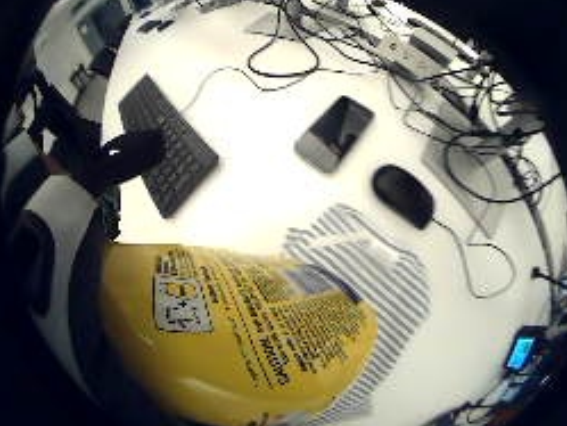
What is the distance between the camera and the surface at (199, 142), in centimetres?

approximately 25.9cm

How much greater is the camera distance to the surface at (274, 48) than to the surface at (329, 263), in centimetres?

approximately 10.6cm

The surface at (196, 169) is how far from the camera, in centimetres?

approximately 25.0cm

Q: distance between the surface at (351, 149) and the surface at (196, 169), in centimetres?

approximately 24.4cm

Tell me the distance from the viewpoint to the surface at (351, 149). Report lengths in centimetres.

approximately 24.1cm

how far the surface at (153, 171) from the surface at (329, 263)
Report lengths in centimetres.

approximately 31.7cm

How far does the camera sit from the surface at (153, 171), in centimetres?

approximately 26.0cm

